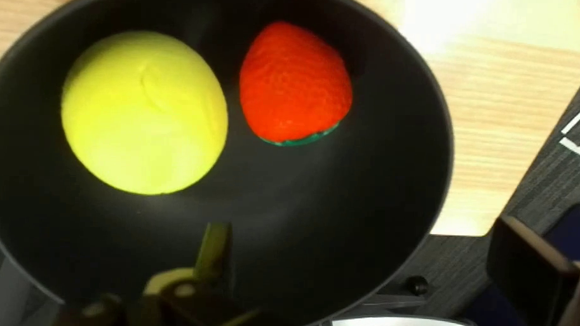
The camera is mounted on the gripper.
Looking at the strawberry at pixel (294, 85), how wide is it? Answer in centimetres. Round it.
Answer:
4 cm
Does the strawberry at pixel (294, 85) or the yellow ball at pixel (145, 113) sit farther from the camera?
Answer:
The strawberry
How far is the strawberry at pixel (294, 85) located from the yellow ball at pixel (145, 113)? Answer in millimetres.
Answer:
55 mm
